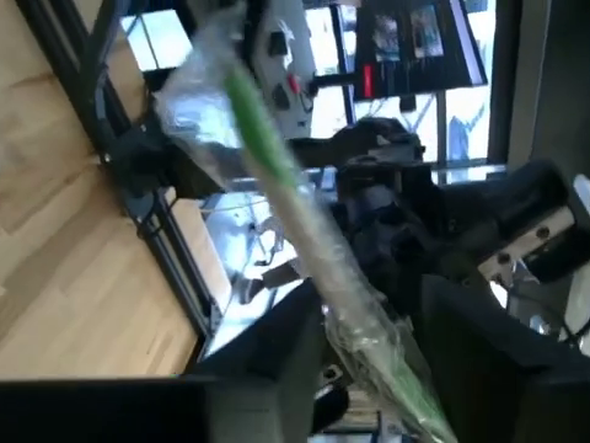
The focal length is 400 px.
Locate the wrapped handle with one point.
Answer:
[290, 174]

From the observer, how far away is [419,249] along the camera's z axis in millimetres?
183

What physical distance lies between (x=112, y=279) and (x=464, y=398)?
61.6 centimetres

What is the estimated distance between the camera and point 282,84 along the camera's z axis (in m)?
1.014

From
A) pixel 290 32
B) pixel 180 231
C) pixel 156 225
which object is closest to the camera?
pixel 156 225

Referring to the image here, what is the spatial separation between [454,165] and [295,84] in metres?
2.886

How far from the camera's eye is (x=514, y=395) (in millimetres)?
57

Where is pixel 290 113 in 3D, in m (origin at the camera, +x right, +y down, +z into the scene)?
(-0.009, -0.292, 1.084)

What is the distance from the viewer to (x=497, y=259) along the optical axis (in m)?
0.168

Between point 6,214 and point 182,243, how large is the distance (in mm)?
330

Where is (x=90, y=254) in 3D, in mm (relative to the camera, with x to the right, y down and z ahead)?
(-278, 44, 576)

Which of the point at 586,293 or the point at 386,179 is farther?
the point at 586,293

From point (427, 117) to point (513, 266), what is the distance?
361.2 centimetres

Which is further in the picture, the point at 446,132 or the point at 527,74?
the point at 446,132

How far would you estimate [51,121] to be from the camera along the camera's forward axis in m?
0.531

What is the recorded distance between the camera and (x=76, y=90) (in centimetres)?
55.4

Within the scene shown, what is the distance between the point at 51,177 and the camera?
52.6 cm

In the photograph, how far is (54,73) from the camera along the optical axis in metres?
0.542
